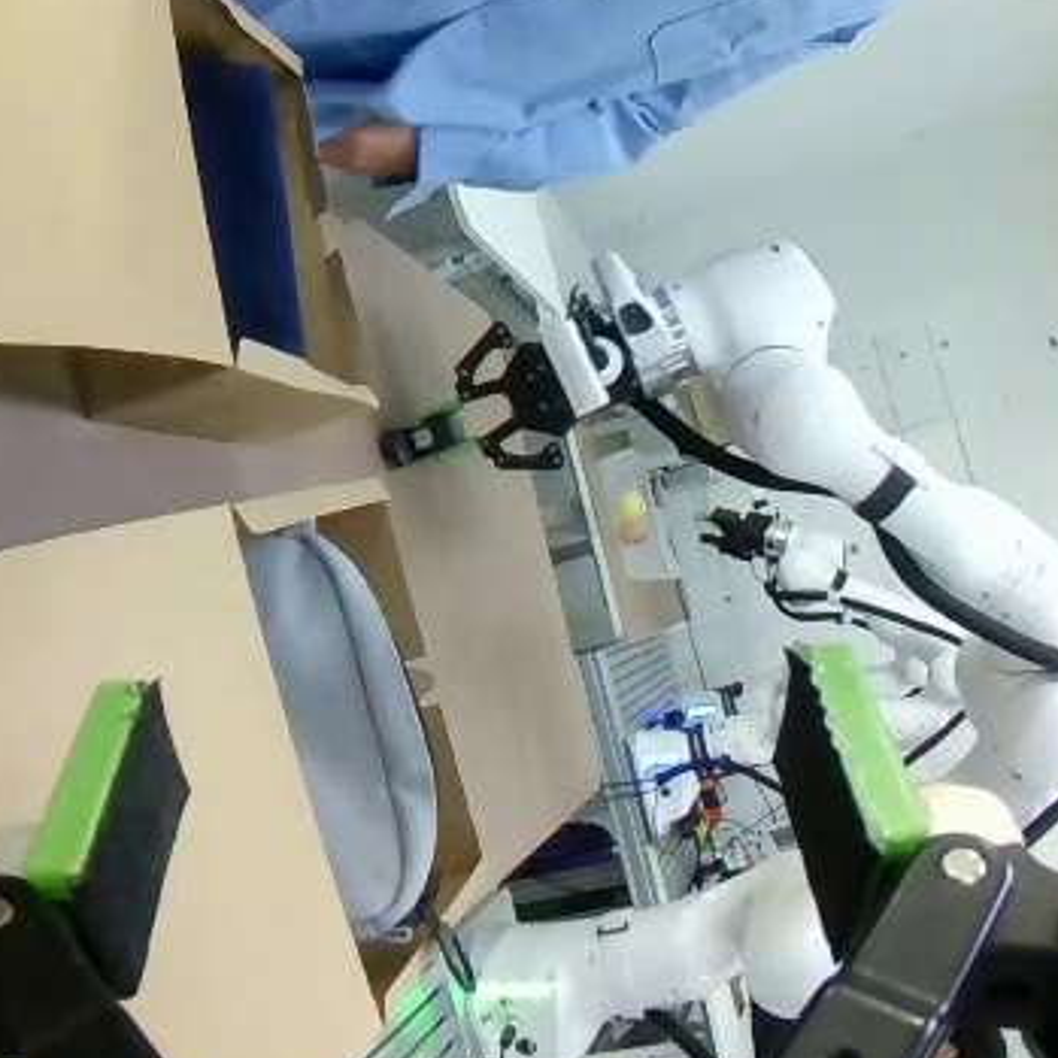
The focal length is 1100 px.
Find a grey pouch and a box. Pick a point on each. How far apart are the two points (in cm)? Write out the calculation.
Grey pouch: pixel (359, 735), depth ≈ 48.8 cm
Box: pixel (16, 19), depth ≈ 40.8 cm
Gap across the image ≈ 33.9 cm
Depth gap = 48.8 − 40.8 = 8.0 cm
Total distance = √(gap across the image² + depth gap²) = √(33.9² + 8.0²) = 34.8 cm
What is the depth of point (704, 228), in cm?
379.3
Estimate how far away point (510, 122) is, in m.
0.890
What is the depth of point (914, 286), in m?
3.540
